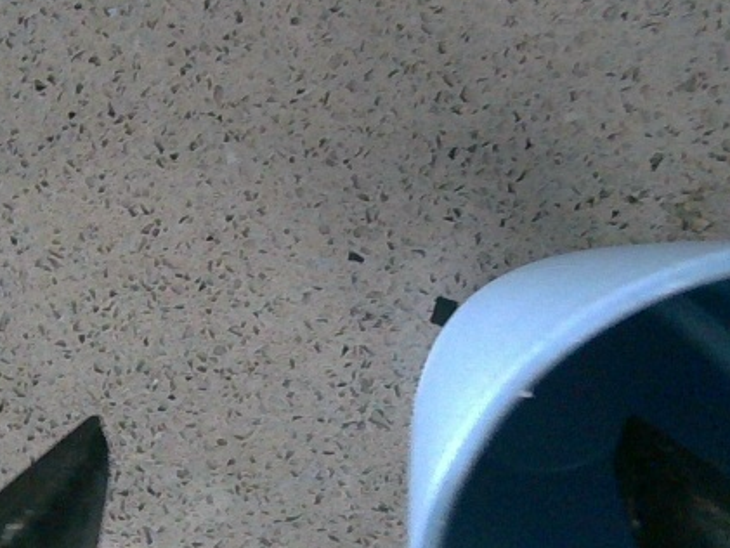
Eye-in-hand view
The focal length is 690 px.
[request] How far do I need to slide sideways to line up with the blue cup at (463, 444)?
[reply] For the blue cup at (463, 444): 0.8 cm to the right.
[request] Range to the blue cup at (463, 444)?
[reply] It's about 6.6 cm away.
